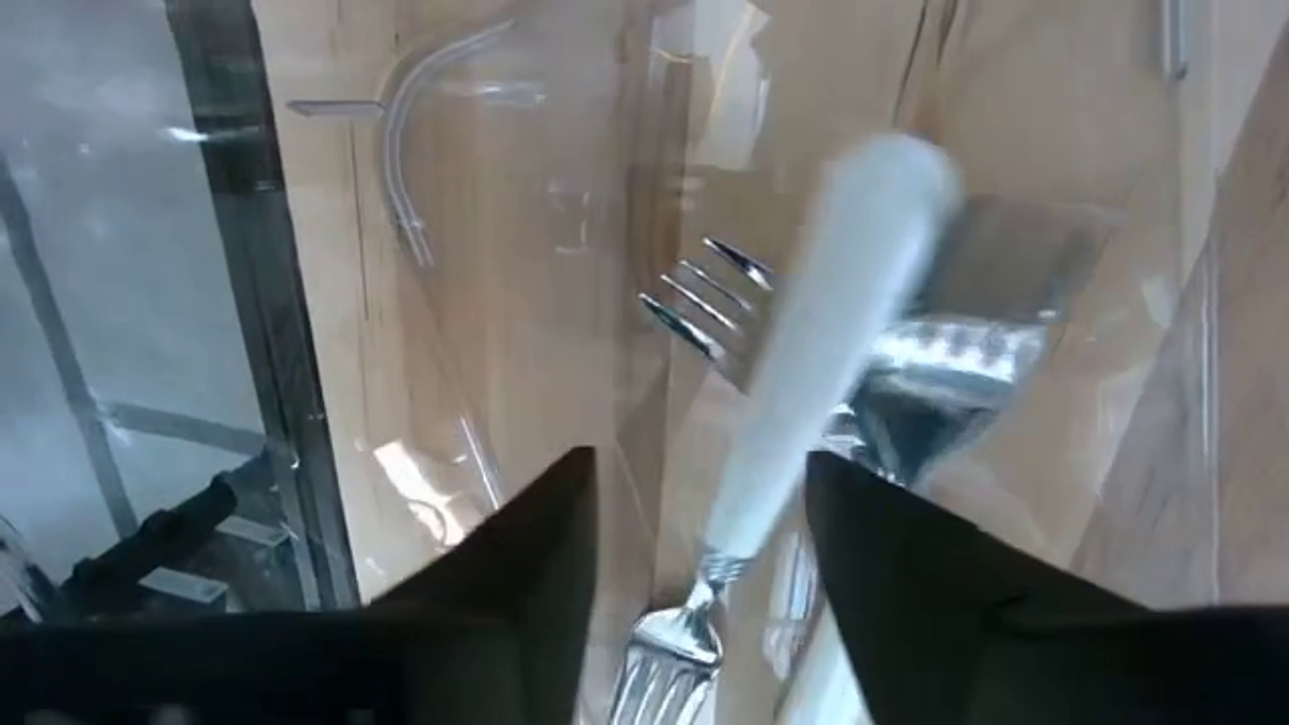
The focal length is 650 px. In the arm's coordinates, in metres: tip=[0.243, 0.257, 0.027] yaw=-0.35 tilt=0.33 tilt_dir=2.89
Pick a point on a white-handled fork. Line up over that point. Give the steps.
White-handled fork: pixel (816, 383)
Where the gripper would land: (744, 419)
Error right in the image: about 0.013 m
Error up in the image: about 0.011 m
Image right, in the arm's axes = (cos(yaw), sin(yaw)) = (cos(-0.35), sin(-0.35)) = (0.939, -0.343)
Image up, in the arm's axes = (-sin(yaw), cos(yaw)) = (0.343, 0.939)
Move = error right * image right + error up * image up = 0.013 * (0.939, -0.343) + 0.011 * (0.343, 0.939) = (0.016, 0.006) m
Target = tip + move = (0.243, 0.257) + (0.016, 0.006) = (0.259, 0.263) m
Distance to move = sqrt(0.016^2 + 0.006^2) = 0.017 m
Lined up to begin with (within 0.02 m)? 0.017 < 0.02, so yes
